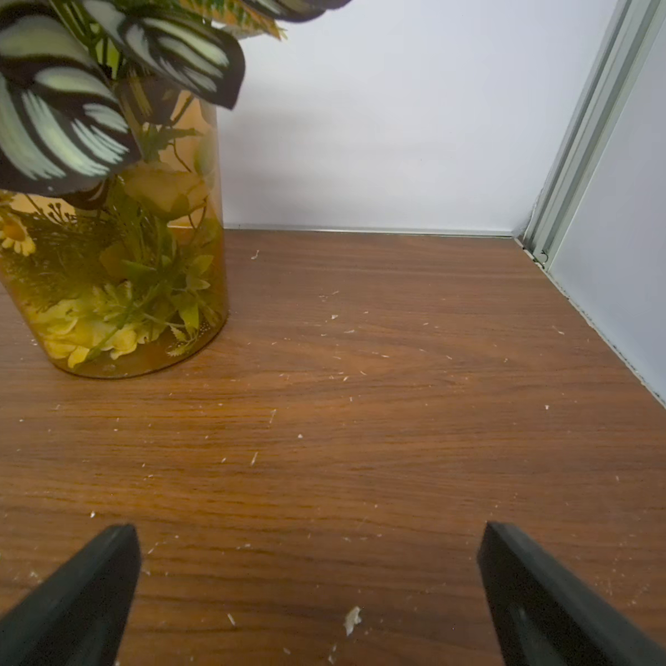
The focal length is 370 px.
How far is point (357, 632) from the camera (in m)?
0.156
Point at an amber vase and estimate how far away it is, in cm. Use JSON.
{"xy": [106, 260], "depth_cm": 21.9}
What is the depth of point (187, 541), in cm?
18.3
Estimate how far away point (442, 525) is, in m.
0.190
